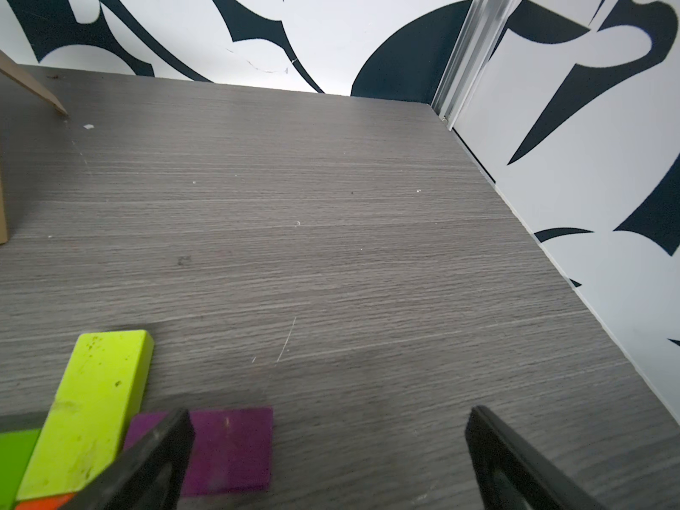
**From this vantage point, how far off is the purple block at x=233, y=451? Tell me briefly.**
12.0 cm from the camera.

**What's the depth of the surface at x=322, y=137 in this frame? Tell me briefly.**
It's roughly 31.6 cm from the lens.

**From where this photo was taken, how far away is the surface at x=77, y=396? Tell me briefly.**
I'd say 11.9 cm.

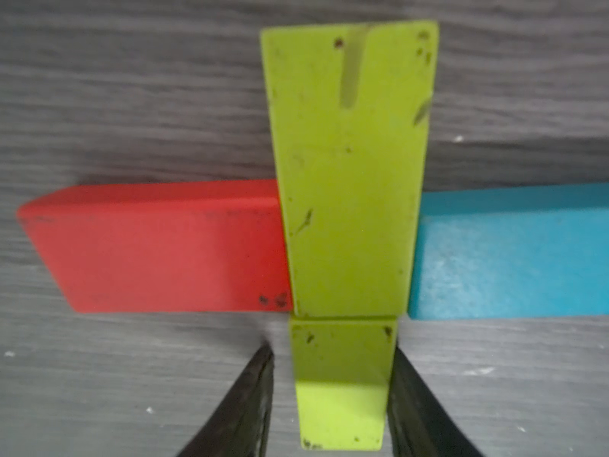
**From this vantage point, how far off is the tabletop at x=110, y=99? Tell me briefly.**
6.2 cm from the camera.

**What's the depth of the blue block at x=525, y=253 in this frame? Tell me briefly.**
It's roughly 5.5 cm from the lens.

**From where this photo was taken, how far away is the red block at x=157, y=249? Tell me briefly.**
I'd say 6.4 cm.

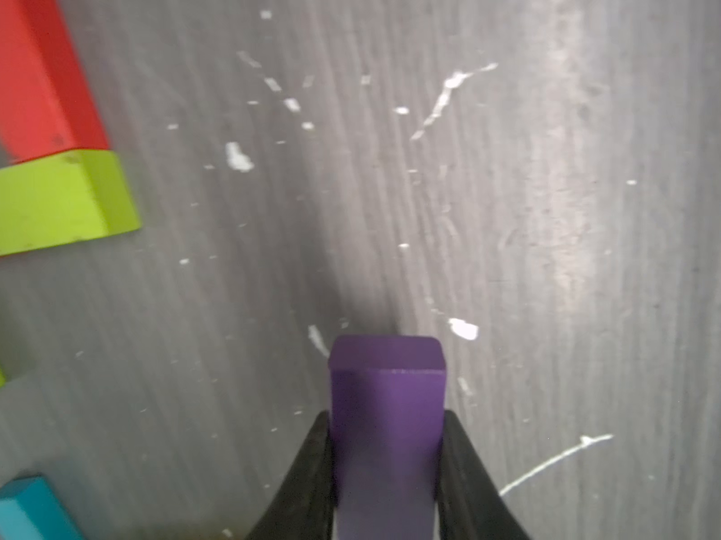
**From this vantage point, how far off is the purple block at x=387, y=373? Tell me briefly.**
7.4 cm from the camera.

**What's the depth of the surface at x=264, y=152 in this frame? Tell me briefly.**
It's roughly 11.2 cm from the lens.

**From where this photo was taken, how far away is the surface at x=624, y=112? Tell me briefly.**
I'd say 8.6 cm.

